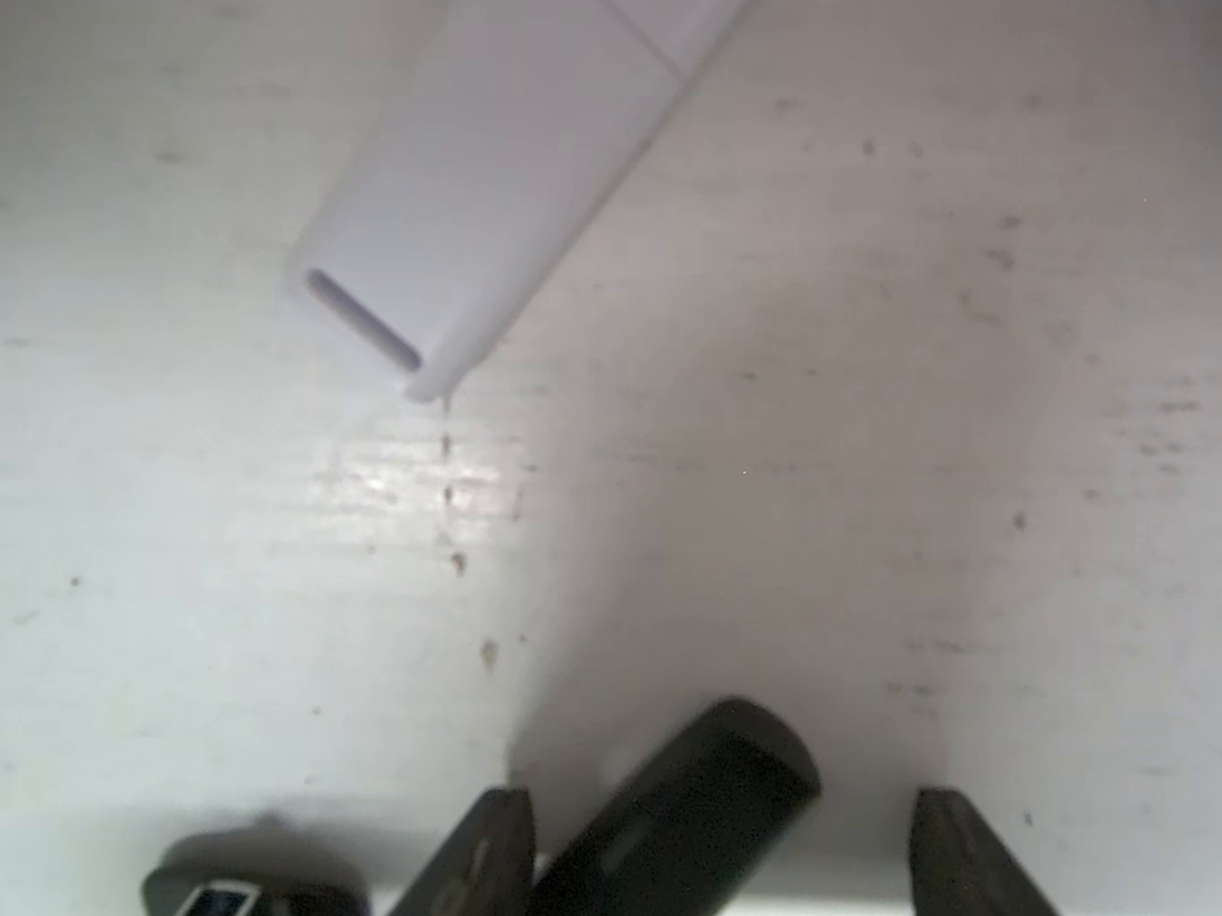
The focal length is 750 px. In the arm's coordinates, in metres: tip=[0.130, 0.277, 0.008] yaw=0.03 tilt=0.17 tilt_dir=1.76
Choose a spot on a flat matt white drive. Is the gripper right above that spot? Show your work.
Flat matt white drive: pixel (545, 75)
Where the gripper would land: (702, 835)
Offset right in the picture ≈ -0.015 m
Offset up in the picture ≈ 0.083 m
Picture right, in the arm's axes = (cos(yaw), sin(yaw)) = (cos(0.03), sin(0.03)) = (1.000, 0.030)
Picture up, in the arm's axes = (-sin(yaw), cos(yaw)) = (-0.030, 1.000)
Move = offset right · picture right + offset up · picture up = -0.015 · (1.000, 0.030) + 0.083 · (-0.030, 1.000) = (-0.017, 0.083) m
Target = tip + move = (0.130, 0.277) + (-0.017, 0.083) = (0.113, 0.360) m
Distance to move = √((-0.017)² + 0.083²) = 0.085 m
Lined up (within 0.02 m)? 0.085 ≥ 0.02, so no
